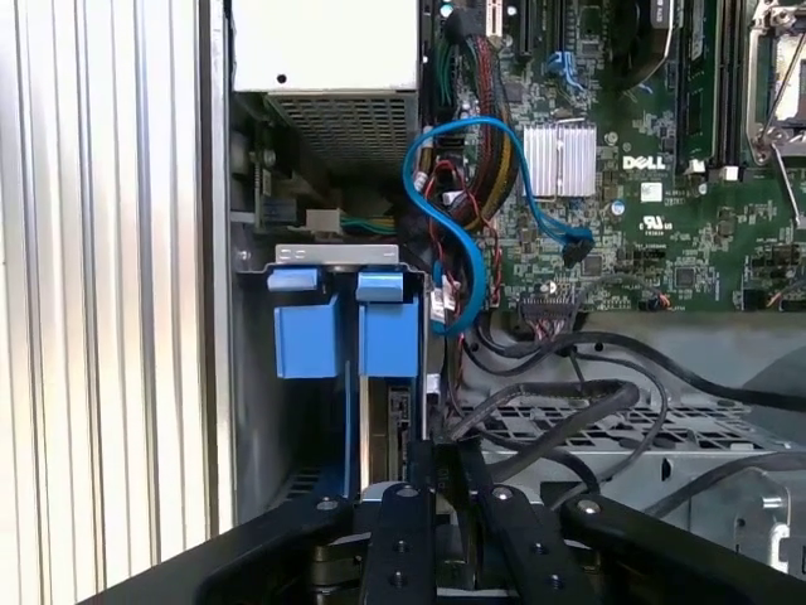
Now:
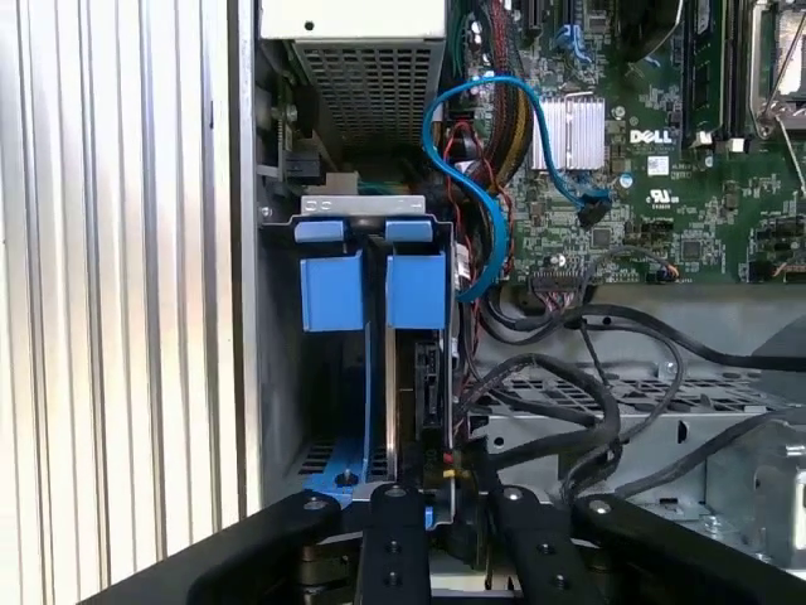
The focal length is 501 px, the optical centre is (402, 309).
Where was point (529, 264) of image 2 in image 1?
[520, 290]
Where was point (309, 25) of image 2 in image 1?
[281, 78]
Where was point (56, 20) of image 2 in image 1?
[54, 47]
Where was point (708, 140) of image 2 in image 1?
[701, 168]
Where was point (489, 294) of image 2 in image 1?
[479, 320]
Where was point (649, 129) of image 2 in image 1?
[642, 155]
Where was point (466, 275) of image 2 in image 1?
[451, 307]
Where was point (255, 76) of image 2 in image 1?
[229, 127]
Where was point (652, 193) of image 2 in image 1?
[646, 219]
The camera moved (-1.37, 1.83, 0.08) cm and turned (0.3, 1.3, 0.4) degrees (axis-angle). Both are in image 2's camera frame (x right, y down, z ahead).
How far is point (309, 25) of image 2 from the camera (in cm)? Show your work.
In image 1: (281, 78)
Lens distortion: small
With the camera's turn undone = (281, 78) rotated by (-0.3, -1.3, -0.4) degrees = (268, 81)
Shift in y = 81 - 25 = 56 px
Pixels from centre = 81 - 309 = -228 px
Depth = (focal length · move down - pixels from centre · move ahead) / shift = (501 · 1.83 - (-228) · 0.08) / 56 = (916.83 - (-18.24)) / 56 = 935.07 / 56 = 16.7 cm
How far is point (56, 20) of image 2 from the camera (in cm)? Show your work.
In image 1: (54, 47)
Lens distortion: small
With the camera's turn undone = (54, 47) rotated by (-0.3, -1.3, -0.4) degrees = (36, 49)
Shift in y = 49 - 20 = 29 px
Pixels from centre = 49 - 309 = -260 px
Depth = (focal length · move down - pixels from centre · move ahead) / shift = (501 · 1.83 - (-260) · 0.08) / 29 = (916.83 - (-20.8)) / 29 = 937.63 / 29 = 32.3 cm
